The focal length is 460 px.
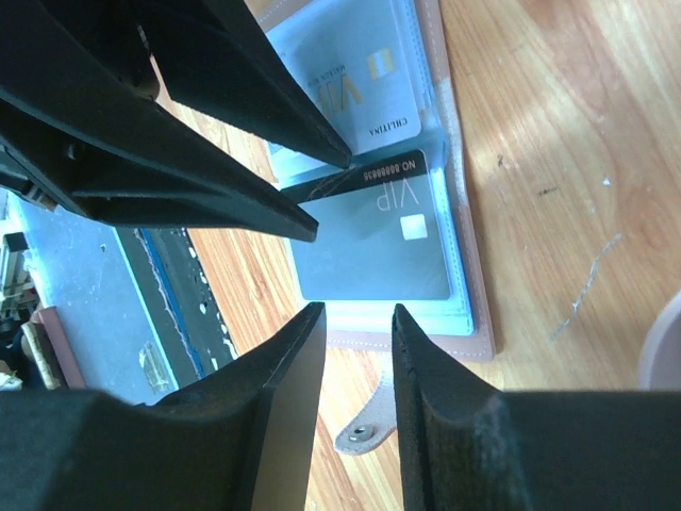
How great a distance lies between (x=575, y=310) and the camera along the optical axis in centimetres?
14.0

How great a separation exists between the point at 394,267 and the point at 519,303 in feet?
0.157

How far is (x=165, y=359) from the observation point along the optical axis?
1.357 ft

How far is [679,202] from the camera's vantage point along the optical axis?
0.113 metres

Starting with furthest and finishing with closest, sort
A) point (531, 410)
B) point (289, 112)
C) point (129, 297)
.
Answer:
point (129, 297), point (289, 112), point (531, 410)

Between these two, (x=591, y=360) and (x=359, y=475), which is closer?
(x=591, y=360)

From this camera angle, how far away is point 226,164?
140 millimetres

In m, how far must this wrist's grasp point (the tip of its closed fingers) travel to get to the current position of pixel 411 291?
0.032

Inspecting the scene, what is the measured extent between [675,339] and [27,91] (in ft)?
0.486

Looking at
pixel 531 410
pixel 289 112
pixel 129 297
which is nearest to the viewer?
pixel 531 410

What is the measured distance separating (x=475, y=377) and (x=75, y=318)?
656 millimetres

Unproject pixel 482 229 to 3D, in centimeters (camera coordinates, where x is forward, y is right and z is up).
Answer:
(15.8, 5.0, 0.9)

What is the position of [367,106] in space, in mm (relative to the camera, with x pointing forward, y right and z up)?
(170, 10, 55)

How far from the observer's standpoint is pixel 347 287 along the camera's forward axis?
0.198m

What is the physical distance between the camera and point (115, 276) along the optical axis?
0.457 metres

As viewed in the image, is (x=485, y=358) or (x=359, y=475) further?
(x=359, y=475)

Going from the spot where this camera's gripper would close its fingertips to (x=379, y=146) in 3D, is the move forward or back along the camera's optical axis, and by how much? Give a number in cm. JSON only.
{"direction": "forward", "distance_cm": 2.1}

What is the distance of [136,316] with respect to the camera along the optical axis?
44.2 cm

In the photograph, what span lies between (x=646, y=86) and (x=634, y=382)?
86 mm

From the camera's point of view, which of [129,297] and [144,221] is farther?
[129,297]

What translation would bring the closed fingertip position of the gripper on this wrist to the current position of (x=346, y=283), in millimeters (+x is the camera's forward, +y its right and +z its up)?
(48, -2, 7)

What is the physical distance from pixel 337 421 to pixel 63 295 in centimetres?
54.3

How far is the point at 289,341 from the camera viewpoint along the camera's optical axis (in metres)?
0.109

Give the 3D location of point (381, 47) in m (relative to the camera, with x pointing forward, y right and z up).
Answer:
(0.159, 0.015, 0.073)

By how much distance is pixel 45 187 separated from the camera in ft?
0.494

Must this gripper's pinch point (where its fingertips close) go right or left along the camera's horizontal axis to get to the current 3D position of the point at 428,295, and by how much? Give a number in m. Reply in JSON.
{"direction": "right", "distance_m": 0.027}

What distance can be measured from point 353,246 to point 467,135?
0.210 ft
